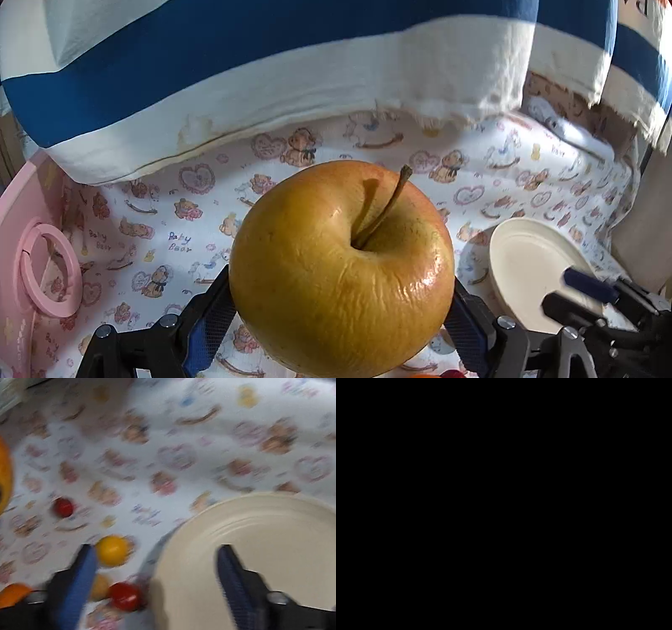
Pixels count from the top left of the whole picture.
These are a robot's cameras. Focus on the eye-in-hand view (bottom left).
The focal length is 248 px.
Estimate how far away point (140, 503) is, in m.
0.28
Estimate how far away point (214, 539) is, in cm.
21.2
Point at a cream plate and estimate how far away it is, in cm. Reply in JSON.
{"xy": [298, 555], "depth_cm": 18.4}
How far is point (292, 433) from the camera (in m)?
0.18
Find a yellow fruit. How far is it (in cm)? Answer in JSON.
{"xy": [112, 550], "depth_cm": 20.7}
